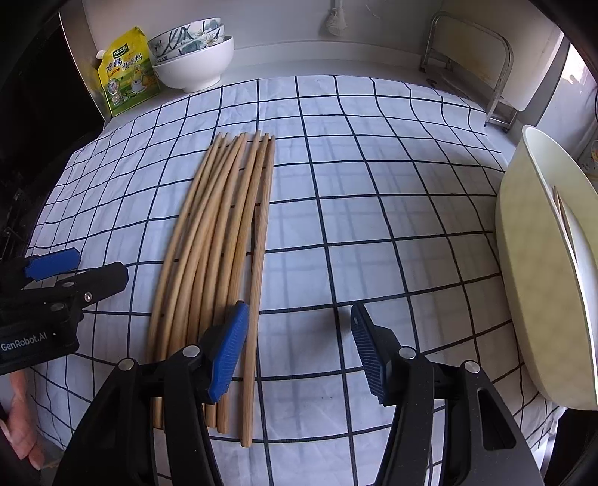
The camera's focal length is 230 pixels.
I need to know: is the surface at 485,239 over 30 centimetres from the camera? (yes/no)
No

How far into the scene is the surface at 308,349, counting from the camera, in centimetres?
Approximately 12.0 centimetres

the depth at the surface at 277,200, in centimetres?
Approximately 16.4 centimetres

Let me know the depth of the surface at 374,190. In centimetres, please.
Approximately 16.6 centimetres

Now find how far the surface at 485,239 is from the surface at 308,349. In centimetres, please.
Approximately 16.4 centimetres

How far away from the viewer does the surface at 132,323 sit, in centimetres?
Approximately 12.4 centimetres

